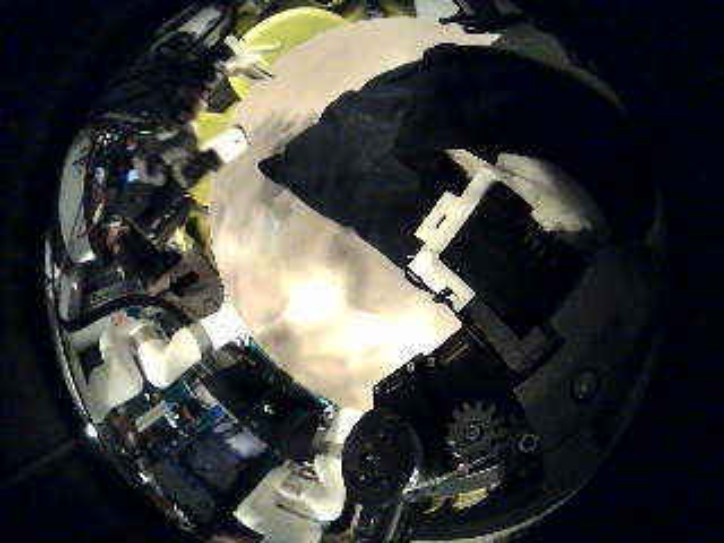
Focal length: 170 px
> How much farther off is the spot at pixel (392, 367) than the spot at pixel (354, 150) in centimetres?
approx. 6.7 centimetres
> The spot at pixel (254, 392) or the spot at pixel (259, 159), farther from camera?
the spot at pixel (254, 392)
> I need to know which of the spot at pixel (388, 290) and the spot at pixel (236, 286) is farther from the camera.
the spot at pixel (236, 286)
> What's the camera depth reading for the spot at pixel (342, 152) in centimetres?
approx. 20.3 centimetres
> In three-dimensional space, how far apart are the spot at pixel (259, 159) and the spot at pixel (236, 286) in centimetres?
approx. 27.6 centimetres
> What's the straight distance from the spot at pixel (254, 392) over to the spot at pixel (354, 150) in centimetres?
approx. 66.0 centimetres
